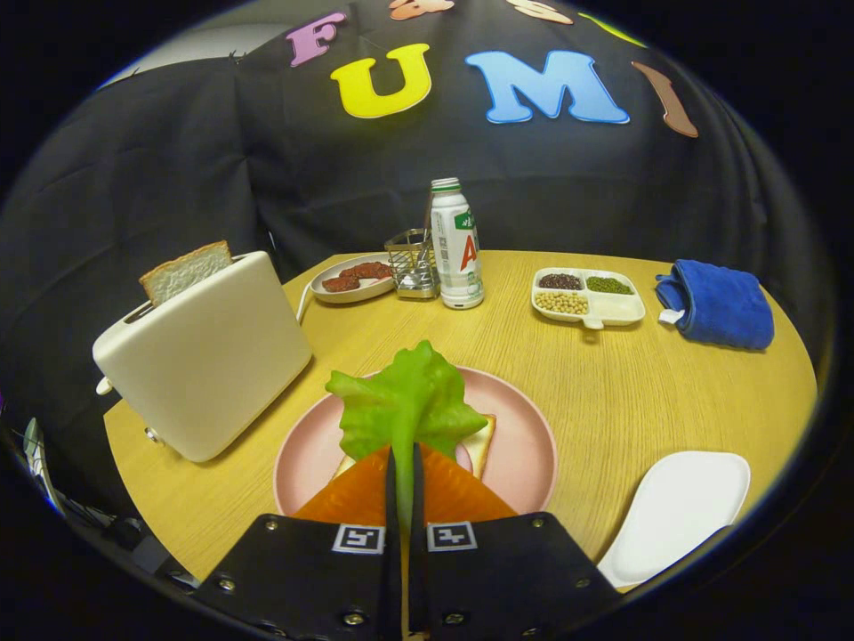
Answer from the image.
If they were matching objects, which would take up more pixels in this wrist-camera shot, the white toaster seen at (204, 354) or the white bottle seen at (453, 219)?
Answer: the white toaster
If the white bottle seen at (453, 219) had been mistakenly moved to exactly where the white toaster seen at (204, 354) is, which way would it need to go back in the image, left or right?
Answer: right
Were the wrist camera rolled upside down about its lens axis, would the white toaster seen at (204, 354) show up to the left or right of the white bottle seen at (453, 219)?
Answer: right
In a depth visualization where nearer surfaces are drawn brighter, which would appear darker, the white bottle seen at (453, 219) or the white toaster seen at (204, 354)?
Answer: the white bottle
